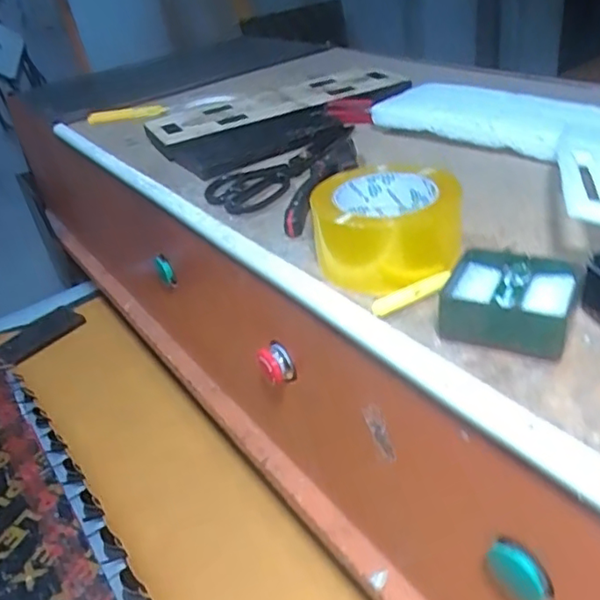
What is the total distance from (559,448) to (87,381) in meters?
0.836

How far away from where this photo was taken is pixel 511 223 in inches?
20.13

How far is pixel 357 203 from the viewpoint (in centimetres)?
49.9

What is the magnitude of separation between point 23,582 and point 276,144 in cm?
60.6

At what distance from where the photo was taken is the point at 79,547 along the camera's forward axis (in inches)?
28.90

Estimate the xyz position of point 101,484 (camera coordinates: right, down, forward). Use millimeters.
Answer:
(-280, 260, 838)

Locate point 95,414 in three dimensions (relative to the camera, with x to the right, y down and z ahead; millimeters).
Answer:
(-323, 180, 938)

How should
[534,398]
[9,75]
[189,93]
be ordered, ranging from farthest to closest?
[9,75]
[189,93]
[534,398]

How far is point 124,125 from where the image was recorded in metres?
0.909

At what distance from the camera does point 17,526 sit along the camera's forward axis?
0.779m

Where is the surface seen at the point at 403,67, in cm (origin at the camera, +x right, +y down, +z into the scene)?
(16.3, -36.7, 93.9)

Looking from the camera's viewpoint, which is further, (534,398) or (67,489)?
(67,489)

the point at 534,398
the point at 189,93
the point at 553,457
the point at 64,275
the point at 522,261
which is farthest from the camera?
the point at 64,275

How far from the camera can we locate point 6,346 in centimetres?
105.4

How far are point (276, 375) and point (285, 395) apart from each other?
7.9cm

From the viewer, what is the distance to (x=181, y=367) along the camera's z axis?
0.817 metres

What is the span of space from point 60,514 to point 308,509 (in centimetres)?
37.5

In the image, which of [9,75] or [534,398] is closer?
[534,398]

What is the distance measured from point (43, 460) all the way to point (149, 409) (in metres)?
0.164

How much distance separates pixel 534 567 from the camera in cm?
35.7

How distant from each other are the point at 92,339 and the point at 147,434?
27.5cm

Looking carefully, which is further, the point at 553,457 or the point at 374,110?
the point at 374,110

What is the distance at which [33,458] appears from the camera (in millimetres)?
870
